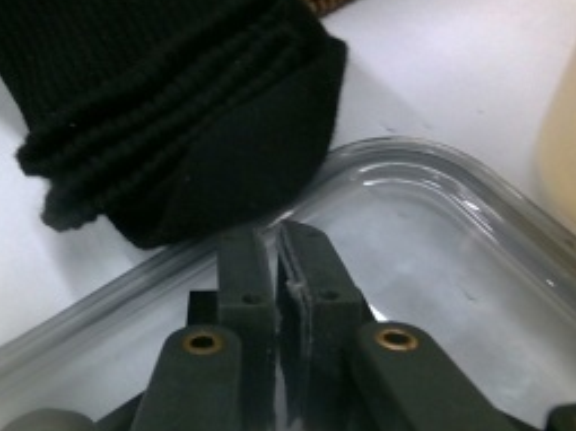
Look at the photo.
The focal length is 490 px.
Q1. Looking at this photo, what's the depth of the point at column 129, row 32 in inches?
A1. 4.6 inches

Q2. Find the distance between the point at column 208, row 267 and the camera. Use inches.
A2. 4.7 inches

Q3. the point at column 170, row 267 further from lens than the point at column 489, row 48
A3. no

Q4. Camera-to-point at column 394, row 53 range in inches?
A4. 6.4 inches

Q5. I'm wondering how far the point at column 504, row 156 is from the point at column 170, row 267. Use inches.
A5. 3.6 inches

Q6. At what distance from the camera does the point at column 484, row 102 appear in inches?
A6. 5.8 inches

Q7. what is distance of the point at column 504, row 156 to the camera
Use inches.
A7. 5.4 inches

